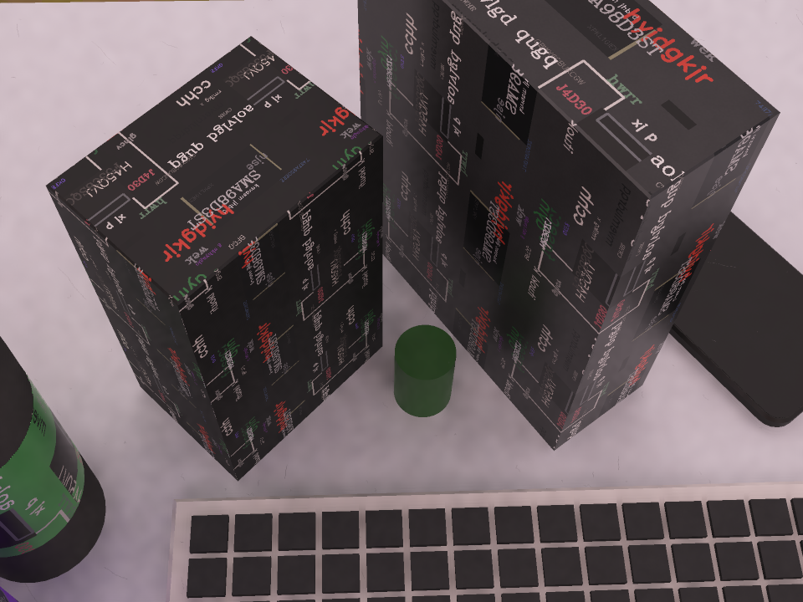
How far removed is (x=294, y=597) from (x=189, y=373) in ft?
0.374

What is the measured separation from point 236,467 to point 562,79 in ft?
0.772

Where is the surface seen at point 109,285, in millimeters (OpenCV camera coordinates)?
(-111, -6, 402)

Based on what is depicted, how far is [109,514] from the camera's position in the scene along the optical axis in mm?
479

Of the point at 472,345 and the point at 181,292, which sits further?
the point at 472,345

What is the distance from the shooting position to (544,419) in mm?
485

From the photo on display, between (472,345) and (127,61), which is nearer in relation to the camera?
(472,345)

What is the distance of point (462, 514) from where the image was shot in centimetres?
46.4

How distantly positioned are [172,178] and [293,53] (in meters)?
0.271

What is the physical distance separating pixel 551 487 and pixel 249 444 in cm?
14.0

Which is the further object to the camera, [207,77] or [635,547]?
[635,547]

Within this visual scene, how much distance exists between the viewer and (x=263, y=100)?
0.385 m

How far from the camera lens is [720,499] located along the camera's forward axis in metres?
0.473

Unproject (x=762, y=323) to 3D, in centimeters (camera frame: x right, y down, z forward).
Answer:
(17.9, 1.1, 52.4)

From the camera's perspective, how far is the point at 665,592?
1.473 feet

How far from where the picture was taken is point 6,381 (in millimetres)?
356

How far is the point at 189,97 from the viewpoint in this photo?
1.264 feet
